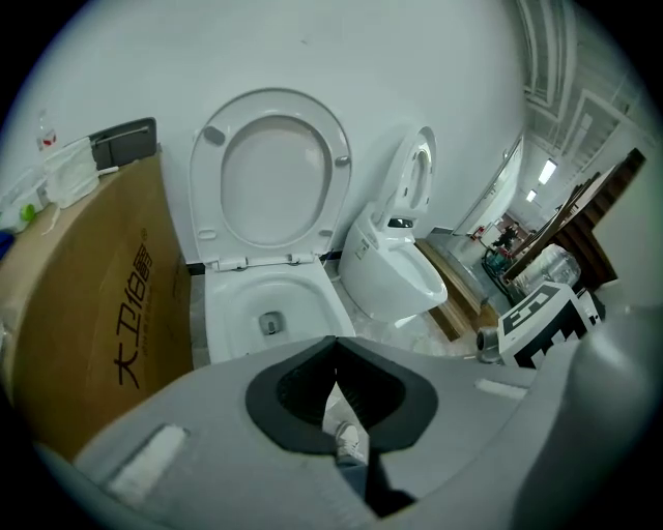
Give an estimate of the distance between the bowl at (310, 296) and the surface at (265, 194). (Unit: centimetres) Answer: approx 33 cm
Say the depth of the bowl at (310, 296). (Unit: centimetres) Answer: Its depth is about 50 cm.
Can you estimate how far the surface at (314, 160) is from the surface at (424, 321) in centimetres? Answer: Roughly 125 cm.
